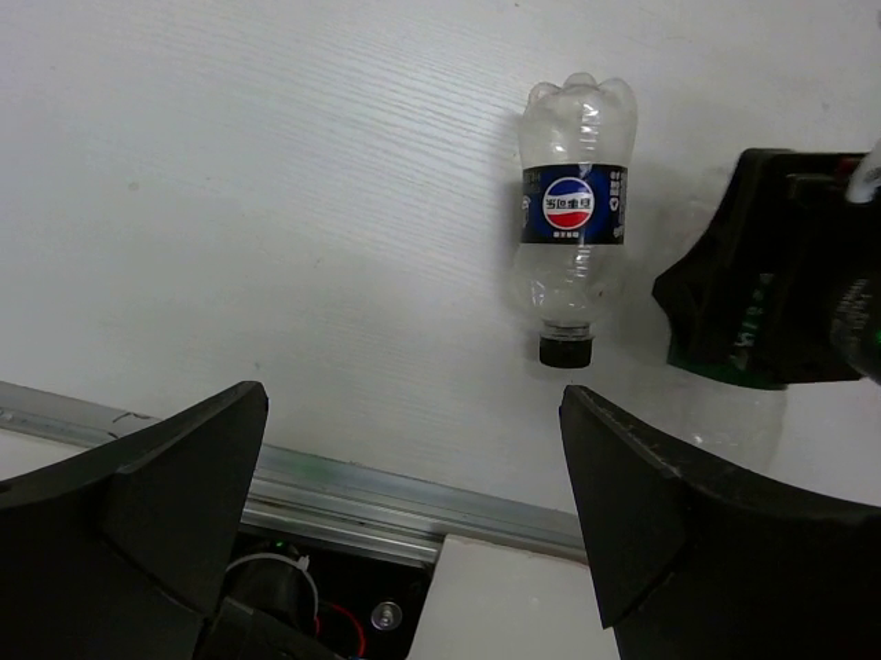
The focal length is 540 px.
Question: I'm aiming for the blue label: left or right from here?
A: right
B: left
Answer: A

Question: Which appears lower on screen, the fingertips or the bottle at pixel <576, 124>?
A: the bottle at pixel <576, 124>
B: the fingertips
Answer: B

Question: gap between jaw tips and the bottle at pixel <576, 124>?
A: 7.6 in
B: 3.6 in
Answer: A

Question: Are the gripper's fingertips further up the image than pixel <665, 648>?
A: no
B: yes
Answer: B

